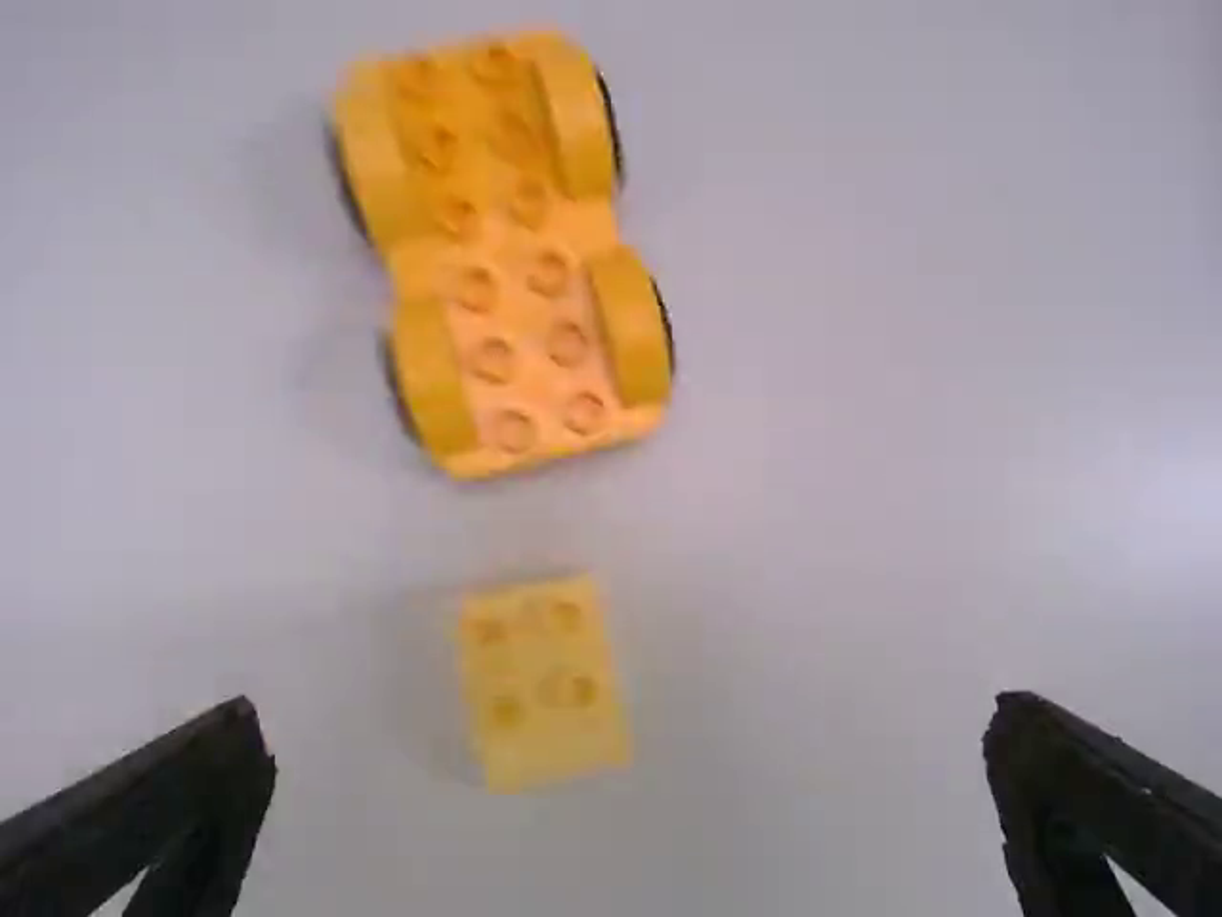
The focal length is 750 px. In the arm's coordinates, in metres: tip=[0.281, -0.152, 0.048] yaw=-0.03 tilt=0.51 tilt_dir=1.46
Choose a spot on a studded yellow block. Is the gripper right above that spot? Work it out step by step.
Studded yellow block: at (541, 688)
Spot straight below the gripper: (615, 626)
Offset right in the image: about -0.017 m
Offset up in the image: about -0.010 m
Image right, in the arm's axes = (cos(yaw), sin(yaw)) = (cos(-0.03), sin(-0.03)) = (1.000, -0.030)
Image up, in the arm's axes = (-sin(yaw), cos(yaw)) = (0.030, 1.000)
Move = offset right * image right + offset up * image up = -0.017 * (1.000, -0.030) + (-0.010) * (0.030, 1.000) = (-0.017, -0.009) m
Target = tip + move = (0.281, -0.152) + (-0.017, -0.009) = (0.264, -0.161) m
Length of the move = sqrt((-0.017)^2 + (-0.009)^2) = 0.019 m
Lined up (within 0.02 m)? 0.019 < 0.02, so yes
